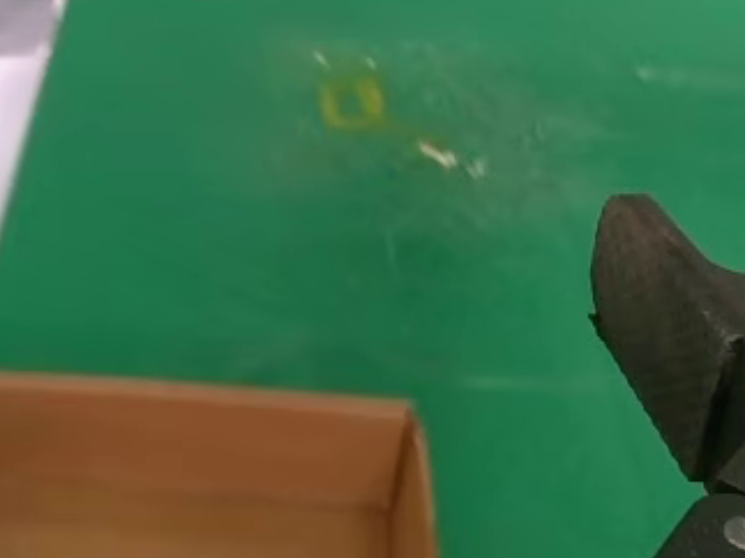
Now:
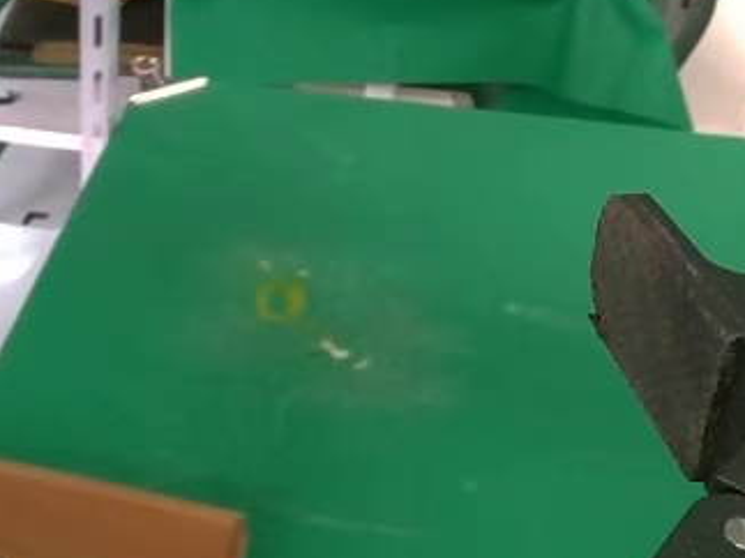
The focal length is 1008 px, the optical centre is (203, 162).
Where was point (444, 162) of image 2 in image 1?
out of view
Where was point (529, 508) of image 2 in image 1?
out of view
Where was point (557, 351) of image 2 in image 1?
[716, 120]
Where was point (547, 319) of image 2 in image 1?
[692, 82]
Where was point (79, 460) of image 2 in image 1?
[142, 348]
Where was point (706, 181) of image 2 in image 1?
out of view
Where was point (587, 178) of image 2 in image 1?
out of view
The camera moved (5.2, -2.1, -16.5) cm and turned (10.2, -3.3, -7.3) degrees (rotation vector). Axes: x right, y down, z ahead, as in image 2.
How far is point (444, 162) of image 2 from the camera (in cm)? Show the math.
Match in image 1: out of view, so can't triangulate
Depth by eye ≈ 82.1 cm
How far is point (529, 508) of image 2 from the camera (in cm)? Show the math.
Match in image 1: out of view, so can't triangulate
Depth by eye ≈ 53.7 cm
